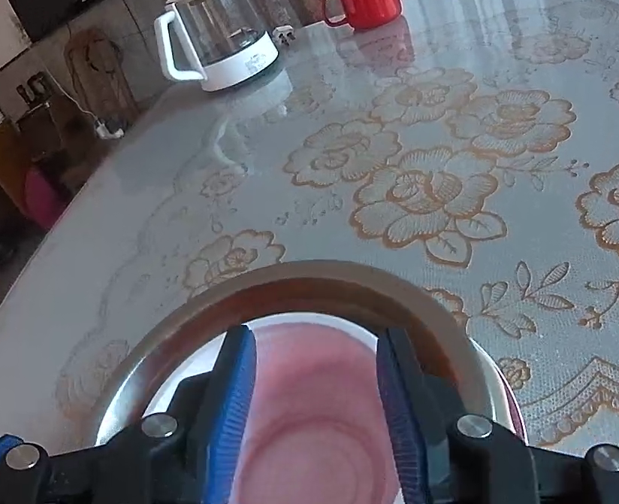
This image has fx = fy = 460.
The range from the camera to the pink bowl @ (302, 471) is 188mm.
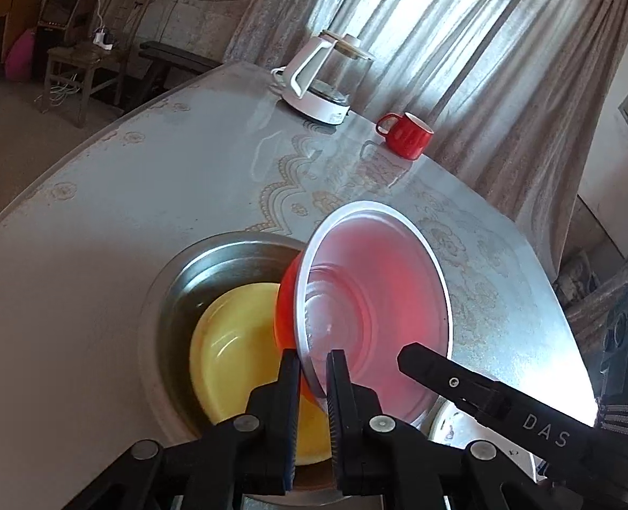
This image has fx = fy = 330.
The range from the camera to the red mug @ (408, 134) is 662mm.
